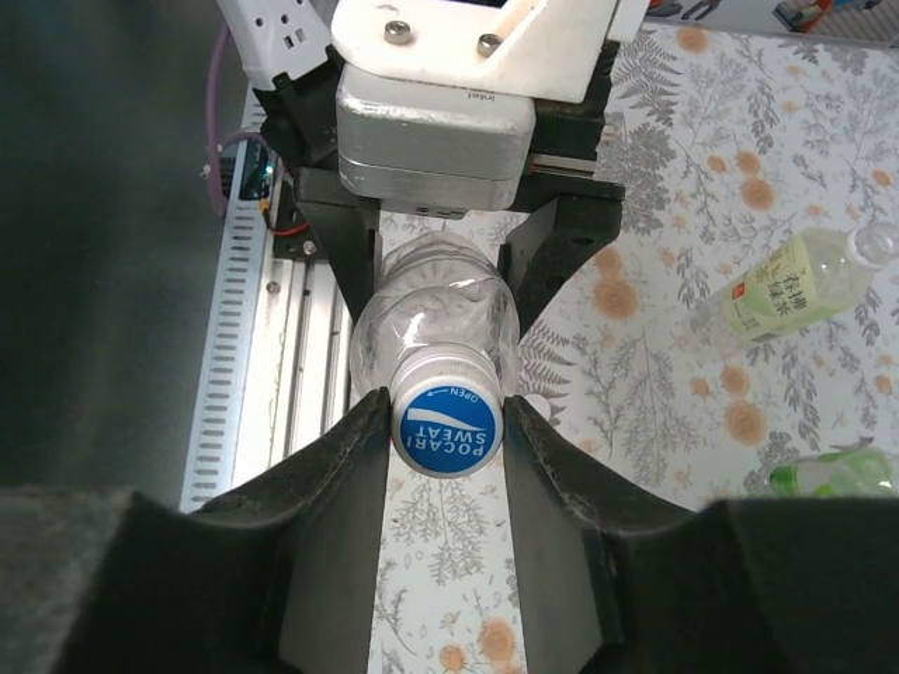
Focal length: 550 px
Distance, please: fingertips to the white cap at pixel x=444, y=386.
0.5 in
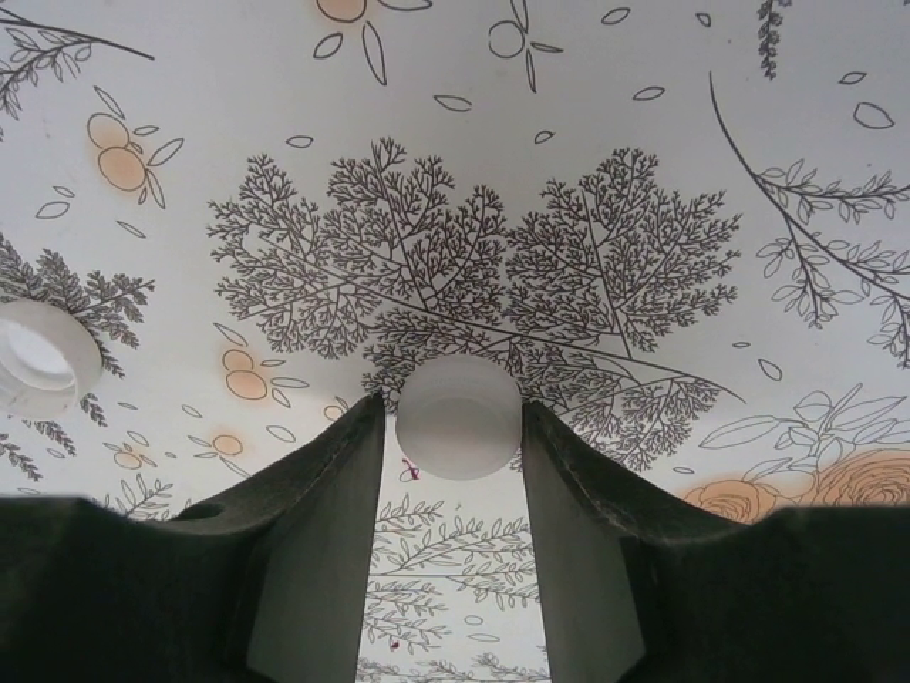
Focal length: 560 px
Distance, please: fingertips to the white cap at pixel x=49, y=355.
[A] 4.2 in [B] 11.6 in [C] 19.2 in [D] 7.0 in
[A]
